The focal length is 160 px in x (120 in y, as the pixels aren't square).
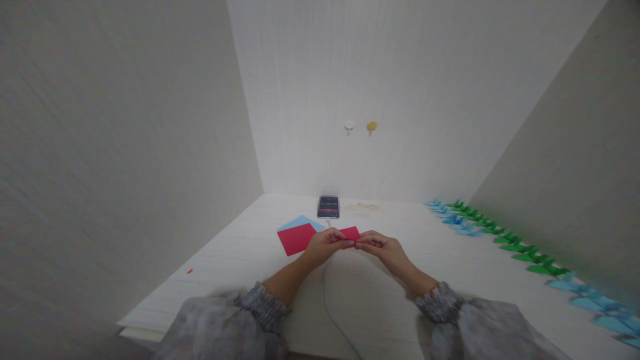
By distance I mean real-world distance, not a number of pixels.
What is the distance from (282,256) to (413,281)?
271mm

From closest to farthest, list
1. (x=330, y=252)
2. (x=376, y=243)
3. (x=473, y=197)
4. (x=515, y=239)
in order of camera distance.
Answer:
(x=330, y=252) → (x=376, y=243) → (x=515, y=239) → (x=473, y=197)

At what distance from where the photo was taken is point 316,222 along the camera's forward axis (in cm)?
49.9

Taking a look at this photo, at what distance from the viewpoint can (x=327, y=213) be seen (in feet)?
1.781

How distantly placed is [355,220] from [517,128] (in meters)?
0.606

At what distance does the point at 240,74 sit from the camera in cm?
46.2

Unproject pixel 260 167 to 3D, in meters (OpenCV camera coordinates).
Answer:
(-0.246, -0.059, 0.635)

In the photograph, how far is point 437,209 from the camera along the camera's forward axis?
0.592 m

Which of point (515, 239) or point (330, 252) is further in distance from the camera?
point (515, 239)

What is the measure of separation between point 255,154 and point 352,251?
53.4 cm

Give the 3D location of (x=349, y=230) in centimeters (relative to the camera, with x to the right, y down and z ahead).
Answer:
(6.3, 15.5, 35.1)

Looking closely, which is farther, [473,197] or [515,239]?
[473,197]

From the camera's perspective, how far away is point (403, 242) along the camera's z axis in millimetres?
427

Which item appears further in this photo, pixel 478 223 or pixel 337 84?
pixel 478 223

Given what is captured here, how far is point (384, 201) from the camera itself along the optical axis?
0.658 meters

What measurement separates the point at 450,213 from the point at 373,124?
0.488m

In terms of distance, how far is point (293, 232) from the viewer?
460 millimetres

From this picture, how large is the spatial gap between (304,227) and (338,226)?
10.8 centimetres

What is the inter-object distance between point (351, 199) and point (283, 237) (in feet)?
1.142

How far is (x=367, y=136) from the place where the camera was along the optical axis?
51.9 centimetres

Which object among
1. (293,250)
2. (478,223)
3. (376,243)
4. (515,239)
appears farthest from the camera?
(478,223)

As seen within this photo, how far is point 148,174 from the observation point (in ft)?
1.662

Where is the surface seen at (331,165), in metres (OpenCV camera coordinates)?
(0.041, -0.067, 0.597)
